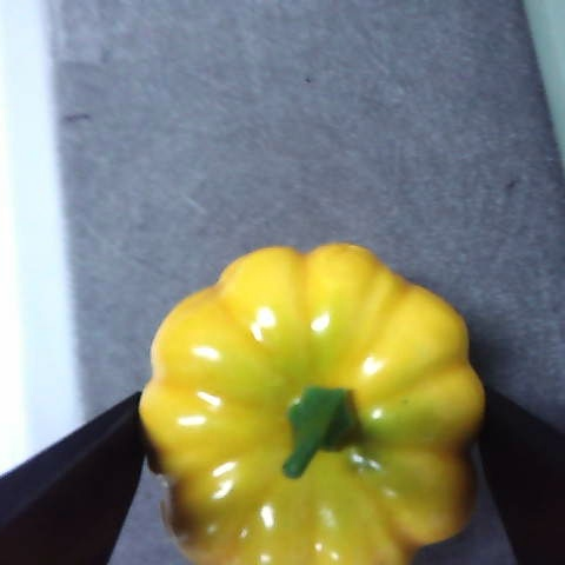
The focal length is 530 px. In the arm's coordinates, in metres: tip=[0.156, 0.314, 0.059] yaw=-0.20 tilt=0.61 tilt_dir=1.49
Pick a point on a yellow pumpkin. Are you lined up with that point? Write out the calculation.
Yellow pumpkin: pixel (313, 401)
Where the gripper would land if lowered straight down: (314, 408)
Gap right in the picture ≈ 0.002 m
Gap up in the picture ≈ 0.001 m
Picture right, in the arm's axes = (cos(yaw), sin(yaw)) = (cos(-0.20), sin(-0.20)) = (0.980, -0.199)
Picture up, in the arm's axes = (-sin(yaw), cos(yaw)) = (0.199, 0.980)
Move = gap right × picture right + gap up × picture up = 0.002 × (0.980, -0.199) + 0.001 × (0.199, 0.980) = (0.002, 0.001) m
Goal = tip + move = (0.156, 0.314) + (0.002, 0.001) = (0.158, 0.315) m
Distance to move = √(0.002² + 0.001²) = 0.002 m
Lined up (within 0.02 m)? 0.002 < 0.02, so yes
